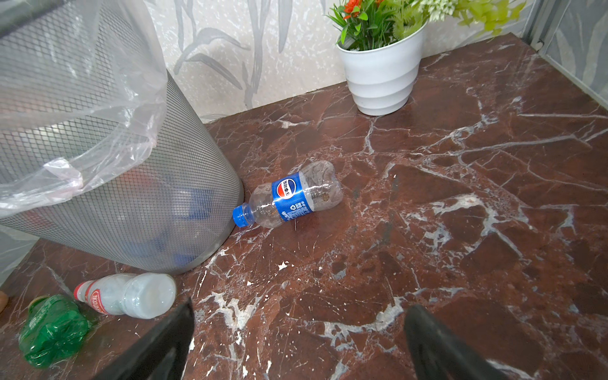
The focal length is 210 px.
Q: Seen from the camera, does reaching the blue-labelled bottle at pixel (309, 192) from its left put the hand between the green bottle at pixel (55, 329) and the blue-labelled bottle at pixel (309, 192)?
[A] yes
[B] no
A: A
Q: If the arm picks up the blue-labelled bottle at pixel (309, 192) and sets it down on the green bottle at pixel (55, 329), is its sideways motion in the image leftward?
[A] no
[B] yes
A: B
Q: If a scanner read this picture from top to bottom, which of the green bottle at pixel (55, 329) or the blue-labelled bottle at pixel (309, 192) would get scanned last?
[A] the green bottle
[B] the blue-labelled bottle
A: A
